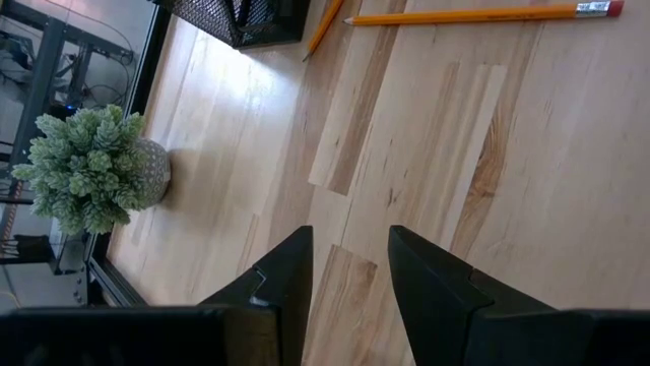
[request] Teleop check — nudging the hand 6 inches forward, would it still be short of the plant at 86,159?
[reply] yes
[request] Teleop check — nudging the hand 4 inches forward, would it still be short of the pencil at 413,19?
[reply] yes
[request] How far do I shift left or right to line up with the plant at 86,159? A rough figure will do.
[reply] left 10 inches
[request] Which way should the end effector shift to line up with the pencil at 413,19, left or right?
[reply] right
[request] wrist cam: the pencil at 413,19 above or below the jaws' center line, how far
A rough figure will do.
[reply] up 3 inches
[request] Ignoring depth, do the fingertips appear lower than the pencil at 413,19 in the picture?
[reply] yes
